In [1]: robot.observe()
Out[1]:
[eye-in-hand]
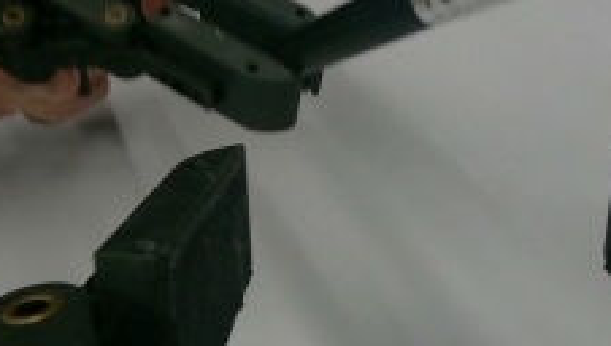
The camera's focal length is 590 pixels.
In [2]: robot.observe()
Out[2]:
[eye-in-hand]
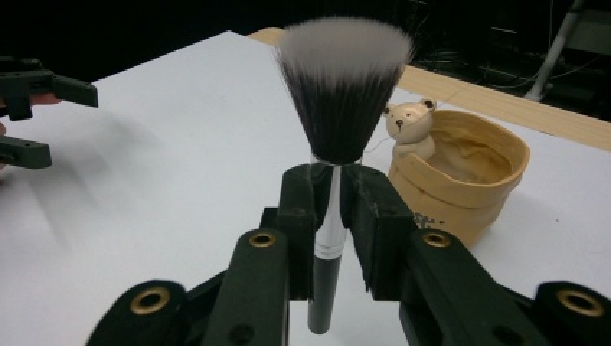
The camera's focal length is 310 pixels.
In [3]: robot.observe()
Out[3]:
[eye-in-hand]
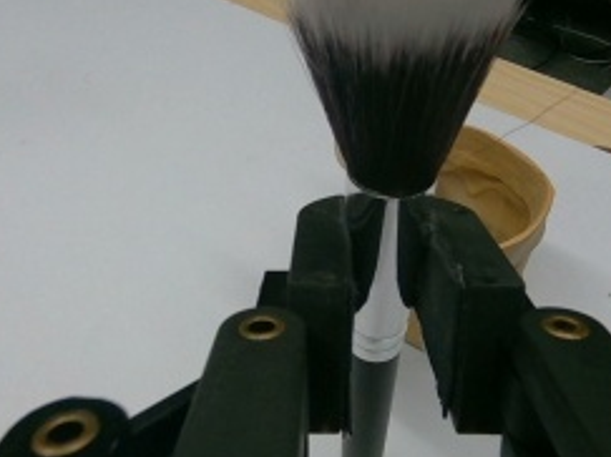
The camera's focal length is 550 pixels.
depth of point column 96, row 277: 285 mm
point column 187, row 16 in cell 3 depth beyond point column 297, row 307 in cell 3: 408 mm
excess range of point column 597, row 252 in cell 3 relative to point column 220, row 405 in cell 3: 220 mm
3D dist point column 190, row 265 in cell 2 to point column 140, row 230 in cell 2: 66 mm
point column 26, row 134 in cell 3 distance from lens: 371 mm
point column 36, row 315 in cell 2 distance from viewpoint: 221 mm
